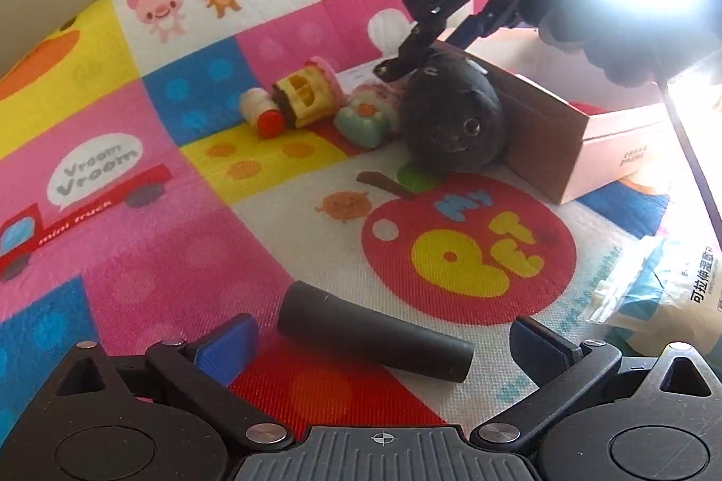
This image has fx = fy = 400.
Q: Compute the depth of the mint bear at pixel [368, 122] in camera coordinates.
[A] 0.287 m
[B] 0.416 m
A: [A]
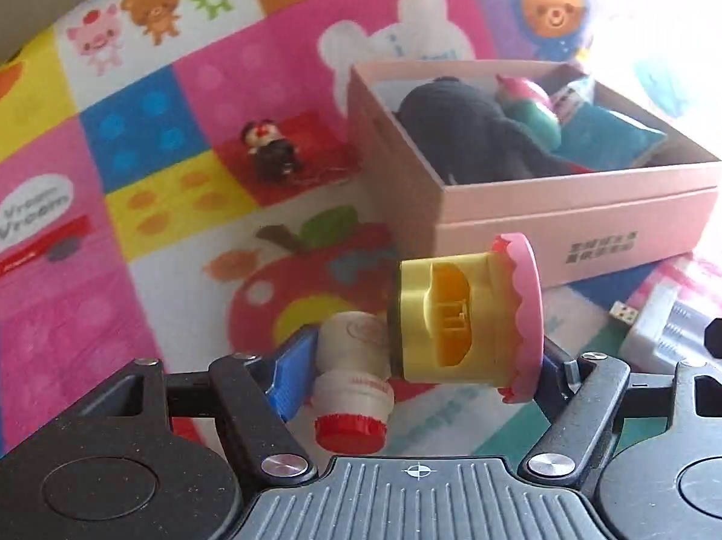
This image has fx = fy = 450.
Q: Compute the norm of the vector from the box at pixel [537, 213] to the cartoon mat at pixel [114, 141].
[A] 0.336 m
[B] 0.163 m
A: [A]
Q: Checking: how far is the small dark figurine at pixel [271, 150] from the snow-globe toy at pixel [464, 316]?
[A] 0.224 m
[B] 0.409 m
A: [A]
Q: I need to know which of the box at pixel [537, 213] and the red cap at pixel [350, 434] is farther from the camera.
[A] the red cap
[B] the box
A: [B]
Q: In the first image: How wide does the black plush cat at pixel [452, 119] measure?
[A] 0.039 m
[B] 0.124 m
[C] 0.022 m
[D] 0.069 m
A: [D]
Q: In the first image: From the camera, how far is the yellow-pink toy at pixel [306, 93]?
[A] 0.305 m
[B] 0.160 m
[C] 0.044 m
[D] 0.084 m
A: [A]
